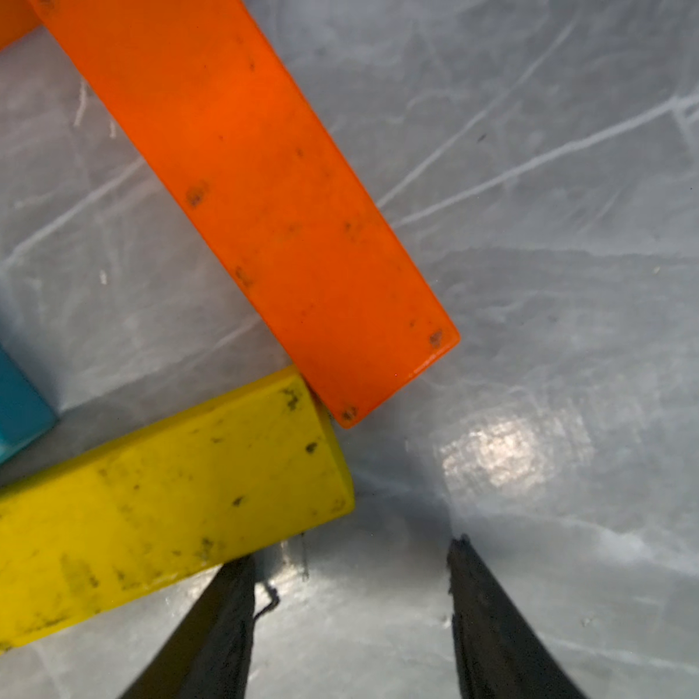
- fingertip-to-side orange bar at <254, 199> lateral offset: Left 0.019 meters.
- forward gap from fingertips along the gripper's axis to the side orange bar at <254, 199>: 0.013 meters.
- gripper-frame up/down to the side orange bar at <254, 199>: Up 0.077 meters.
